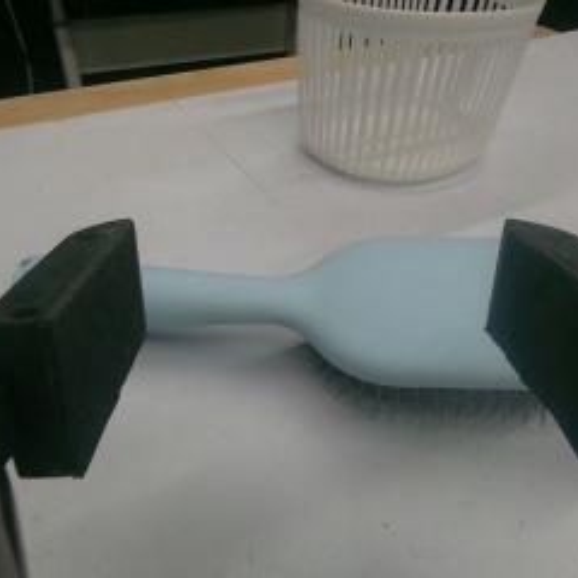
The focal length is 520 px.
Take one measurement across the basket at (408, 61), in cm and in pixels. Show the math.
True span ≈ 11.8 cm
Edge pixels: (299, 91), (506, 91)
Span in pixels = 506 - 299 = 207 px
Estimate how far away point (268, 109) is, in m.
0.381
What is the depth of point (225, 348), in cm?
20.9
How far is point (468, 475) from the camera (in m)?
0.174
